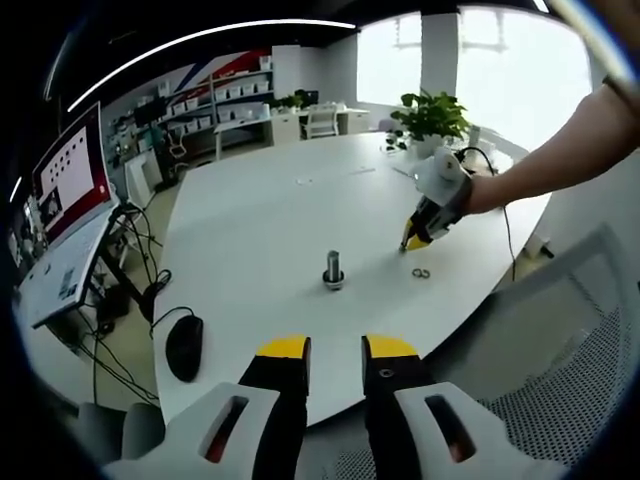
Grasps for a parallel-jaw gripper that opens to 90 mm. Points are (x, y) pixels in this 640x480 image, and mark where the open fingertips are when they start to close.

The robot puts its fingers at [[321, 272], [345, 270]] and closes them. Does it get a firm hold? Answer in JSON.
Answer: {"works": true}

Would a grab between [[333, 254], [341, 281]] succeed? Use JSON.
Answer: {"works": true}

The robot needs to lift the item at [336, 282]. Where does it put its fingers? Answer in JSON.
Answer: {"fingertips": [[319, 270], [347, 268]]}

